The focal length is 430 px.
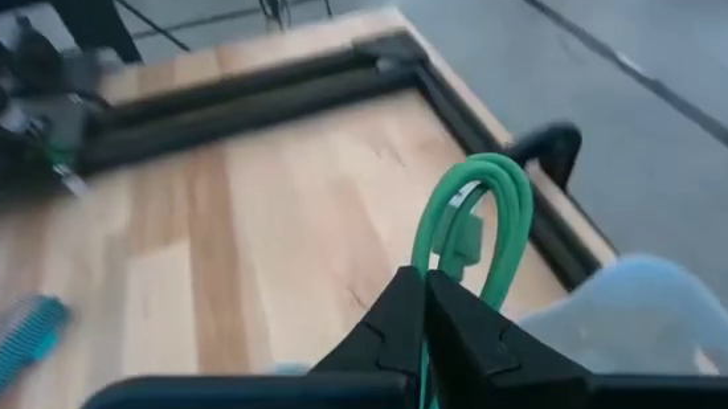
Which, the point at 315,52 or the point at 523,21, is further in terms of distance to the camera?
the point at 523,21

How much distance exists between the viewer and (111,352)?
0.263 meters

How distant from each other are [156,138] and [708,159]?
170.2cm

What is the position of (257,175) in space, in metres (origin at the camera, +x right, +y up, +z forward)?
(-0.085, 0.023, 0.351)

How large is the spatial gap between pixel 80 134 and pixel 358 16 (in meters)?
0.304

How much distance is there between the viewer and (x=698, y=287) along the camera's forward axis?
166mm

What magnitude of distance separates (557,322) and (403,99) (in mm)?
256

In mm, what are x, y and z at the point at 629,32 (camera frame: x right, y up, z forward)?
(1254, 813, 1980)

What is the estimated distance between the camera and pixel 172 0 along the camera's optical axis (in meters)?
2.167

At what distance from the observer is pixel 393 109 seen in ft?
1.271

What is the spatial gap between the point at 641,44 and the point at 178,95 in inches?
85.22

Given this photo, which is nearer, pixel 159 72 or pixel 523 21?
pixel 159 72

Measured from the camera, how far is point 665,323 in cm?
18.0

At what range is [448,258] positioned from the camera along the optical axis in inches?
5.07

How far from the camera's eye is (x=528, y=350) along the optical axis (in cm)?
6.4

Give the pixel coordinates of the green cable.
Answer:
(478, 224)

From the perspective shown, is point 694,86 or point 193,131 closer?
point 193,131

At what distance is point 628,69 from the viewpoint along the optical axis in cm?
177.7
